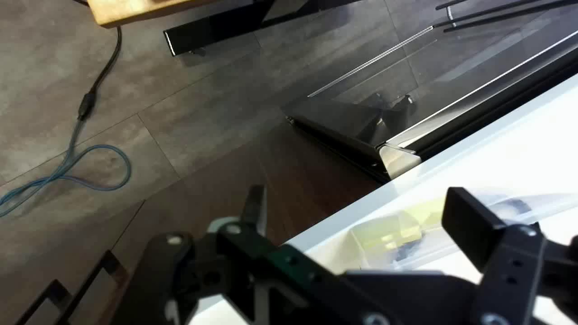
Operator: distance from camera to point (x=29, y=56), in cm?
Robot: 95.5
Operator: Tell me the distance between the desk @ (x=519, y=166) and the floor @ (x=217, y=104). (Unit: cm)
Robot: 88.6
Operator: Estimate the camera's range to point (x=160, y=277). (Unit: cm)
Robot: 9.0
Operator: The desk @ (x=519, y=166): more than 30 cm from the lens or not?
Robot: yes
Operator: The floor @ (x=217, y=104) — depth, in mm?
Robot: 1080
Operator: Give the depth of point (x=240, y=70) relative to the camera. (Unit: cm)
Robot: 106.6
